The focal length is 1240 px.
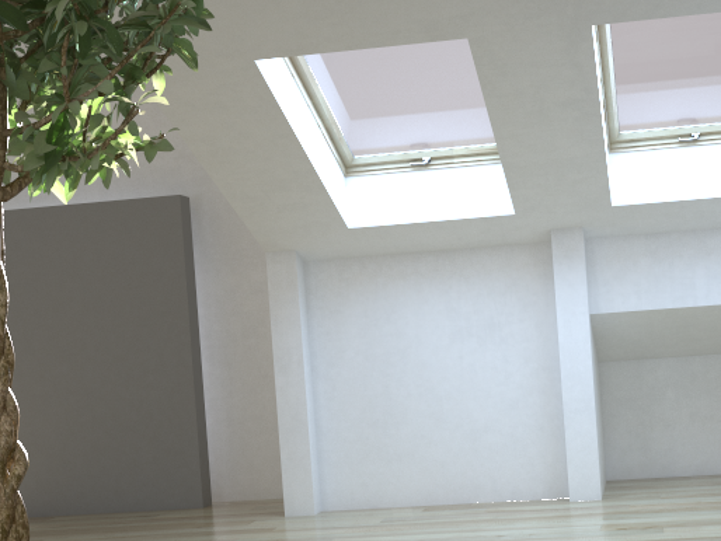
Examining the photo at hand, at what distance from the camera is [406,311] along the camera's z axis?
8131 millimetres

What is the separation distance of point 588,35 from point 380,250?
259cm

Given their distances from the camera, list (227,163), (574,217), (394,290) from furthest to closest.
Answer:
(394,290) > (574,217) > (227,163)

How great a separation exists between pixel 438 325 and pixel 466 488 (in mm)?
1074

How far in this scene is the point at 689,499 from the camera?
7309mm

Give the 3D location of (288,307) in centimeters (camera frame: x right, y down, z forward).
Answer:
(-46, 24, 814)

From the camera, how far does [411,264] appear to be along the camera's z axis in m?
8.13

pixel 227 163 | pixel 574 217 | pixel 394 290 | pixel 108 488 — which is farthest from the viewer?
pixel 108 488

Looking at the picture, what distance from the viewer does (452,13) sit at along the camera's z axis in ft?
19.0

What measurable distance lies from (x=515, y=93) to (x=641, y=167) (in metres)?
1.42

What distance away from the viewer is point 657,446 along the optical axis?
336 inches

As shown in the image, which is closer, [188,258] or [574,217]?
[574,217]

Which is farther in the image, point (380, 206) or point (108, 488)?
point (108, 488)

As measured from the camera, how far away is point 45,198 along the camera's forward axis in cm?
965

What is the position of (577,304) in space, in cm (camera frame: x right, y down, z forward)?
(136, 21, 771)

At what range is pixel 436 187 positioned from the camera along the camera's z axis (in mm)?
7722

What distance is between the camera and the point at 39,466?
363 inches

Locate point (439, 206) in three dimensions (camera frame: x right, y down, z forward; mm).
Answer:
(493, -391, 7712)

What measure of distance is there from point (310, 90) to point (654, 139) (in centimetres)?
208

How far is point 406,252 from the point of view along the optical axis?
8142 millimetres

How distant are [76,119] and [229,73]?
14.7 ft

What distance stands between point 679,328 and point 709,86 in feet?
5.91

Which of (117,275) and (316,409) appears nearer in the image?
(316,409)
